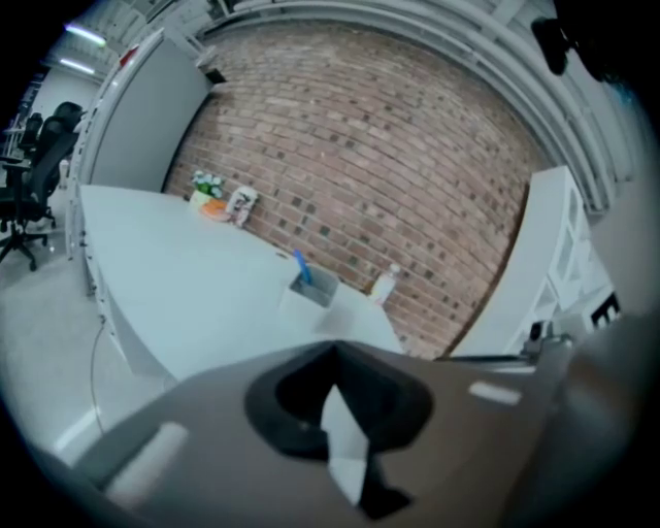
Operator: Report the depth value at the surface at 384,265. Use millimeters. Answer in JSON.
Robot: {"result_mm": 685}
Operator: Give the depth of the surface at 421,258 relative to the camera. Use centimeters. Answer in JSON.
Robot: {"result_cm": 66.4}
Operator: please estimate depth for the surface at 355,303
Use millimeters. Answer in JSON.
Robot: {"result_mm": 529}
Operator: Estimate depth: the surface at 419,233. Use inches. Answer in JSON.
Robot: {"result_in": 25.4}
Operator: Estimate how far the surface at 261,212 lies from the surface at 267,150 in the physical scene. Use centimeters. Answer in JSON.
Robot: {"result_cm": 32.5}
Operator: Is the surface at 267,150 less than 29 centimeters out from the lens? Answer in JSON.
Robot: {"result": false}
